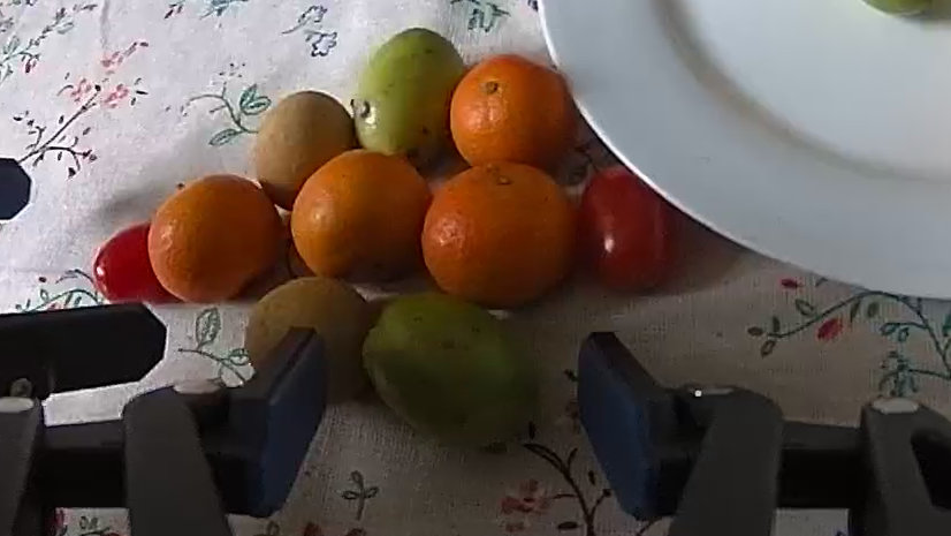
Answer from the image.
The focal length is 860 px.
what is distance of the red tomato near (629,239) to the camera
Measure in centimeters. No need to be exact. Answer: Roughly 17 cm
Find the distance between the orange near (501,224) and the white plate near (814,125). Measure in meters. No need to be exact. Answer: Roughly 0.08 m
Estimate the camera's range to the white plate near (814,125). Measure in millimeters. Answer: Roughly 181 mm
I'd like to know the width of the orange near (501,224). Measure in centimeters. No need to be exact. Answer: Roughly 3 cm
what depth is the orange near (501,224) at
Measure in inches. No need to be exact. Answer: Roughly 7 in
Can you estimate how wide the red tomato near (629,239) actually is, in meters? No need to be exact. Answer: Roughly 0.02 m
